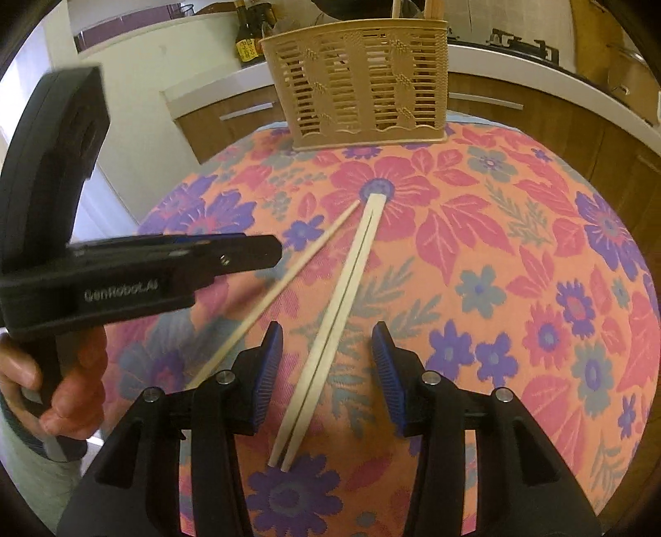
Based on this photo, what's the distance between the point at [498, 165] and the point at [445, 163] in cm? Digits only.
6

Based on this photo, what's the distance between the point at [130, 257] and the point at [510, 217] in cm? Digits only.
24

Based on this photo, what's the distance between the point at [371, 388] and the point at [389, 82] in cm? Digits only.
26

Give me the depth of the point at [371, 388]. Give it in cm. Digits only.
12

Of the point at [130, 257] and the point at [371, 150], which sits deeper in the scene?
point at [371, 150]

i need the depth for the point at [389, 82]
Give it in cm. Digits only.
20

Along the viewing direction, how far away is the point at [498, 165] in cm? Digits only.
21

